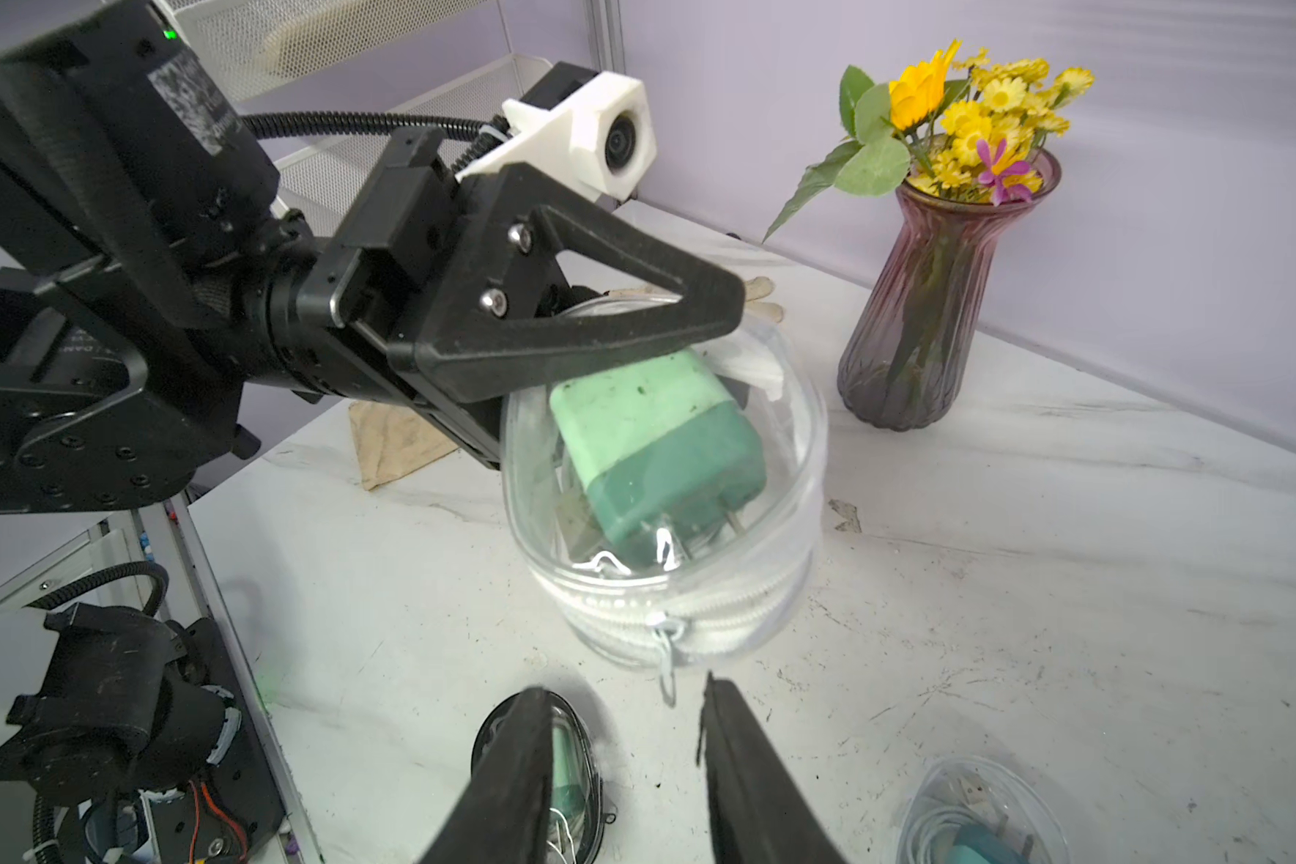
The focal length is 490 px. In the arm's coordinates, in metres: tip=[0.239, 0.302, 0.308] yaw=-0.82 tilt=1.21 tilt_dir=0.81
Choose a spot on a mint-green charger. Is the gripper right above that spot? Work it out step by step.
Mint-green charger: at (650, 440)
Where the gripper would land: (683, 848)
Error right in the image ≈ 0.007 m (as if seen from straight overhead; perspective puts the point's pixel left of the landing spot)
Error up in the image ≈ 0.048 m
Image right, in the arm's axes = (cos(yaw), sin(yaw)) = (cos(-0.82), sin(-0.82)) = (0.682, -0.731)
Image up, in the arm's axes = (-sin(yaw), cos(yaw)) = (0.731, 0.682)
Move = error right * image right + error up * image up = 0.007 * (0.682, -0.731) + 0.048 * (0.731, 0.682) = (0.040, 0.028) m
Target = tip + move = (0.239, 0.302) + (0.040, 0.028) = (0.279, 0.330) m
Distance to move = sqrt(0.040^2 + 0.028^2) = 0.049 m
Lined up (within 0.02 m)? 0.049 >= 0.02, so no
